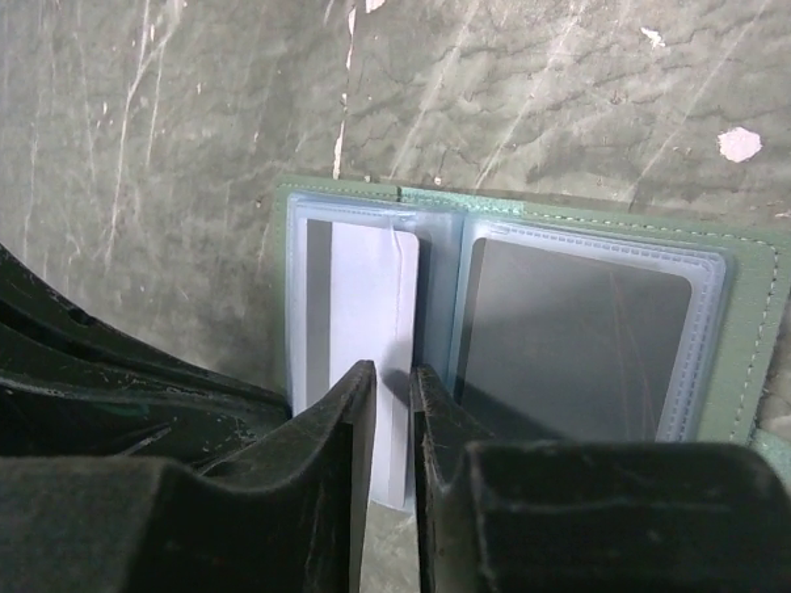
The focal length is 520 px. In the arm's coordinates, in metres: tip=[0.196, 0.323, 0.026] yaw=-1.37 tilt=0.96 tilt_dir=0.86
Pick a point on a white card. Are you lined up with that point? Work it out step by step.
White card: pixel (364, 289)
Spot straight below the gripper: (405, 368)
Offset right in the picture: about -0.016 m
Offset up in the picture: about 0.022 m
Picture right, in the arm's axes = (cos(yaw), sin(yaw)) = (cos(-1.37), sin(-1.37)) = (0.199, -0.980)
Picture up, in the arm's axes = (-sin(yaw), cos(yaw)) = (0.980, 0.199)
Move = offset right * picture right + offset up * picture up = -0.016 * (0.199, -0.980) + 0.022 * (0.980, 0.199) = (0.018, 0.020) m
Goal = tip + move = (0.196, 0.323) + (0.018, 0.020) = (0.214, 0.343) m
Length of the move = sqrt(0.018^2 + 0.020^2) = 0.027 m
Lined up (within 0.02 m)? 0.027 >= 0.02, so no
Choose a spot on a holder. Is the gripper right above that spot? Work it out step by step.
Holder: pixel (436, 243)
Spot straight below the gripper: (405, 368)
Offset right in the picture: about 0.005 m
Offset up in the picture: about 0.037 m
Picture right, in the arm's axes = (cos(yaw), sin(yaw)) = (cos(-1.37), sin(-1.37)) = (0.199, -0.980)
Picture up, in the arm's axes = (-sin(yaw), cos(yaw)) = (0.980, 0.199)
Move = offset right * picture right + offset up * picture up = 0.005 * (0.199, -0.980) + 0.037 * (0.980, 0.199) = (0.037, 0.002) m
Goal = tip + move = (0.196, 0.323) + (0.037, 0.002) = (0.233, 0.325) m
Length of the move = sqrt(0.037^2 + 0.002^2) = 0.037 m
Lined up (within 0.02 m)? 0.037 >= 0.02, so no
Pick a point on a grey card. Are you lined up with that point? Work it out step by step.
Grey card: pixel (575, 341)
Spot straight below the gripper: (405, 368)
Offset right in the picture: about 0.048 m
Offset up in the picture: about 0.015 m
Picture right, in the arm's axes = (cos(yaw), sin(yaw)) = (cos(-1.37), sin(-1.37)) = (0.199, -0.980)
Picture up, in the arm's axes = (-sin(yaw), cos(yaw)) = (0.980, 0.199)
Move = offset right * picture right + offset up * picture up = 0.048 * (0.199, -0.980) + 0.015 * (0.980, 0.199) = (0.024, -0.044) m
Goal = tip + move = (0.196, 0.323) + (0.024, -0.044) = (0.220, 0.279) m
Length of the move = sqrt(0.024^2 + (-0.044)^2) = 0.050 m
Lined up (within 0.02 m)? 0.050 >= 0.02, so no
